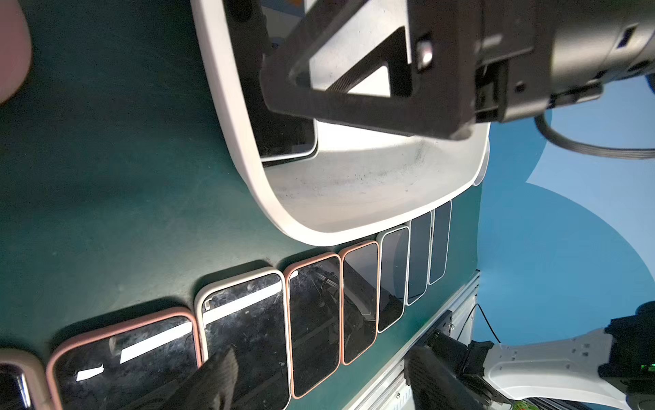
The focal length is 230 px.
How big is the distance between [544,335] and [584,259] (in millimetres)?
222

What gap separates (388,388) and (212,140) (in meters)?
0.460

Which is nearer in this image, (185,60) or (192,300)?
(185,60)

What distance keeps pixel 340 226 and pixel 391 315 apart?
26.9 cm

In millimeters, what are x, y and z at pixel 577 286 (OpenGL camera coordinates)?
(588, -147, -530)

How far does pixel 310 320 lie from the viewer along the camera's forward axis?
0.826 ft

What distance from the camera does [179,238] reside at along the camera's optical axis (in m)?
0.163

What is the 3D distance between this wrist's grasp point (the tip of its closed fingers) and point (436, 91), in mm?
96

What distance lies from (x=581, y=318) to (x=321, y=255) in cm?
70.1

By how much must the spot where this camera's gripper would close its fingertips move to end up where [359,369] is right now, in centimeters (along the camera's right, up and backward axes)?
(5.3, -16.0, -24.7)

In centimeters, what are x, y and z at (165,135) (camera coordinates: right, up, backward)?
(-10.3, 5.0, -14.9)

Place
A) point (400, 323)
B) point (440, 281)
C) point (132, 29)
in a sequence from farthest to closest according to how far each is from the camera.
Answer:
point (440, 281), point (400, 323), point (132, 29)

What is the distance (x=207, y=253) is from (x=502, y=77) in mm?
194

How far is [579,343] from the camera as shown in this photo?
0.291 m

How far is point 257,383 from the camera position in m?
0.217

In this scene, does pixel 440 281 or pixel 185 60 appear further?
pixel 440 281

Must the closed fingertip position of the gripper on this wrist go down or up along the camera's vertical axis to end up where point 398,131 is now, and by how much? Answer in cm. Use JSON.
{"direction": "up", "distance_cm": 7.7}

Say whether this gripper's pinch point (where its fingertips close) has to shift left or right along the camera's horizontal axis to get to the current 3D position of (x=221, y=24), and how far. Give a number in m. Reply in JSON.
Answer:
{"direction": "left", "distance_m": 0.039}

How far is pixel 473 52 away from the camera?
63 mm

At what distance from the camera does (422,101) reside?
0.232 feet

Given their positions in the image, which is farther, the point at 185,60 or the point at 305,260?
the point at 305,260

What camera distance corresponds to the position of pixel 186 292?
17.2 cm

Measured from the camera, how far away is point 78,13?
0.118 meters

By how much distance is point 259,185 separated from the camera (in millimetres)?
112

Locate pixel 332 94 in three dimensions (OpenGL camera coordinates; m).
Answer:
(0.003, 0.045, -0.089)

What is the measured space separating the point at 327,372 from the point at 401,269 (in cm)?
17.8

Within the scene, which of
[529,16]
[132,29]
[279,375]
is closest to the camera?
[529,16]
